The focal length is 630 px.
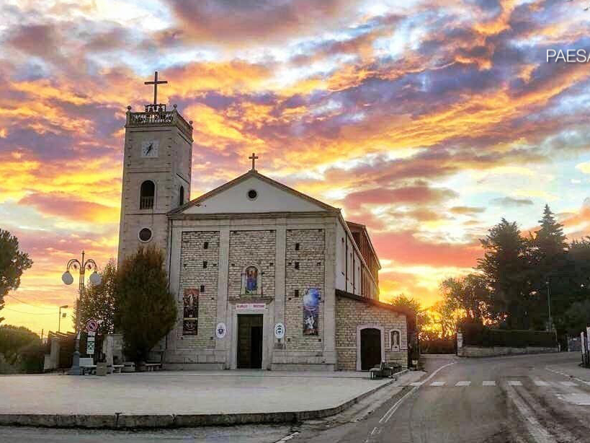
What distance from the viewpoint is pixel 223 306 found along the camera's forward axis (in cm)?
3853

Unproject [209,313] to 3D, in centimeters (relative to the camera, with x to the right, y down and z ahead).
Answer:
(-516, 558, 3867)

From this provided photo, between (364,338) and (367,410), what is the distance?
2205cm

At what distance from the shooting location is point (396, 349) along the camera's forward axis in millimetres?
36382

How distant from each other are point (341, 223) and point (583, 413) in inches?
1088

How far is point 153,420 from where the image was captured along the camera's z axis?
1209 cm

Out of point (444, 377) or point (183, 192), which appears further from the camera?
point (183, 192)

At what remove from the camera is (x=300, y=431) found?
465 inches

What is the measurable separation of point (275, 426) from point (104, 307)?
35.4 m

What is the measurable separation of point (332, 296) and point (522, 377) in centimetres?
1310

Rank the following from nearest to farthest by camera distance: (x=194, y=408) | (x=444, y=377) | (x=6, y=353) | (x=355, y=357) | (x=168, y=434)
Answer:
(x=168, y=434) → (x=194, y=408) → (x=444, y=377) → (x=355, y=357) → (x=6, y=353)

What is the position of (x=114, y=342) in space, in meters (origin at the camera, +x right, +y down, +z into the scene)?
(-10.12, 6.79, 36.04)

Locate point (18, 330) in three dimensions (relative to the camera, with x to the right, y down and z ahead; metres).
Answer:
(-27.81, 10.90, 64.83)

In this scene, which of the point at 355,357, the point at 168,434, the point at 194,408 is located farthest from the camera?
the point at 355,357

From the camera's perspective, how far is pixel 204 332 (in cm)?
3847

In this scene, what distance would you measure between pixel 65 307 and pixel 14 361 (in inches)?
218

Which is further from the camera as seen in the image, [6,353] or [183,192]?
[6,353]

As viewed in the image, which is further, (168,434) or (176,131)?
(176,131)

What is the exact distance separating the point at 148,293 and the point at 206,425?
1006 inches

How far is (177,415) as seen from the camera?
12.3 metres

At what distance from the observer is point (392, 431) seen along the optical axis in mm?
11235

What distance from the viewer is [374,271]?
79170 mm

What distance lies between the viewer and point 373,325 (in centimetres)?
3698
